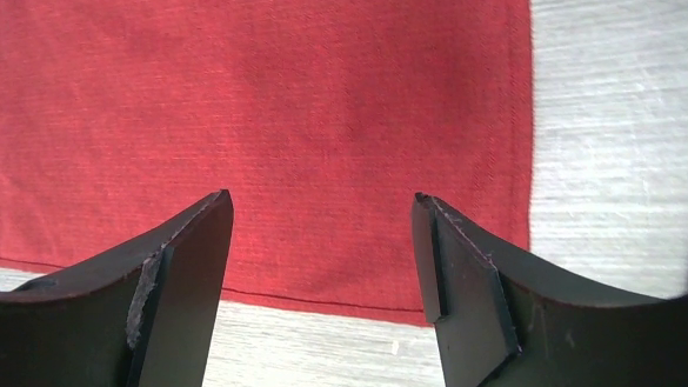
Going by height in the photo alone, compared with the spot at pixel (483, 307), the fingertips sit higher.
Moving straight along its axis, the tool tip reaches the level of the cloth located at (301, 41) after 118 mm.
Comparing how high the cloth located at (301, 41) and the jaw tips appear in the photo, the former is higher.
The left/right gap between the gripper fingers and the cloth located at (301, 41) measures 13 mm to the left.
